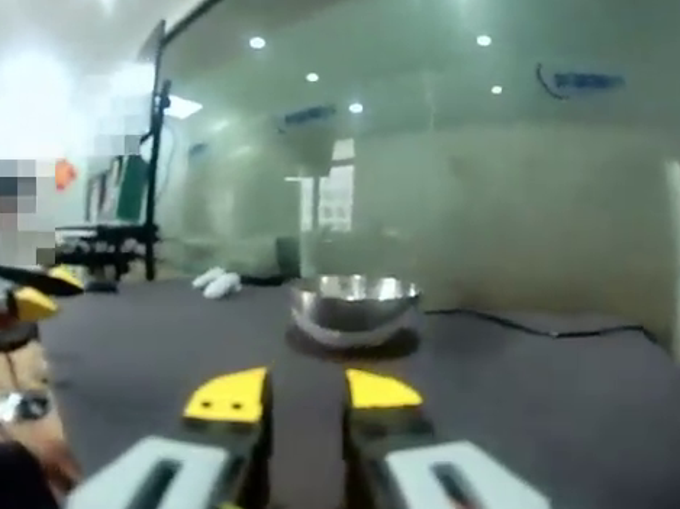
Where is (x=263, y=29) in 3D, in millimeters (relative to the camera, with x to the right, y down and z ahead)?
(-300, -945, 997)

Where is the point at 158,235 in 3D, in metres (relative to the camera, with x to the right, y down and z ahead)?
(-0.652, -0.061, 0.962)

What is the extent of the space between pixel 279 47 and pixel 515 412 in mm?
1248

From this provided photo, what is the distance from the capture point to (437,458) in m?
0.057

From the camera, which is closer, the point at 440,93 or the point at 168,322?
the point at 168,322

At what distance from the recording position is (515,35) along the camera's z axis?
517 mm

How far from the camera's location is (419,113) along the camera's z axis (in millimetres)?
697

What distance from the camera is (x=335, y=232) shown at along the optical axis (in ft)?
2.853

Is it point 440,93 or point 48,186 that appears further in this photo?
point 48,186

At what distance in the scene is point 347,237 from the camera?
84.9cm

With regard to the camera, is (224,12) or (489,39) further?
(224,12)

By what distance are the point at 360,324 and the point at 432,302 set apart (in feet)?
1.366

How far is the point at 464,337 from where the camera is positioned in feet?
1.532

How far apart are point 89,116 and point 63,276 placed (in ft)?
9.787

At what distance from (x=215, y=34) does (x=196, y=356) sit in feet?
5.322

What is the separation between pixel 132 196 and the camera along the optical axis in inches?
33.52

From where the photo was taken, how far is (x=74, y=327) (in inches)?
13.53

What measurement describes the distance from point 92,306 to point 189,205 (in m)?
0.953

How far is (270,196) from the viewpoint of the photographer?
1.008 meters

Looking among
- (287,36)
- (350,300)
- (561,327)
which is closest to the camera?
(350,300)

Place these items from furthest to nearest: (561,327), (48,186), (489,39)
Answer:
1. (48,186)
2. (489,39)
3. (561,327)

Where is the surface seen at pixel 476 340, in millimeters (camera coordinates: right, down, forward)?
(223, 140, 447)

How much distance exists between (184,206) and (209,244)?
0.981ft
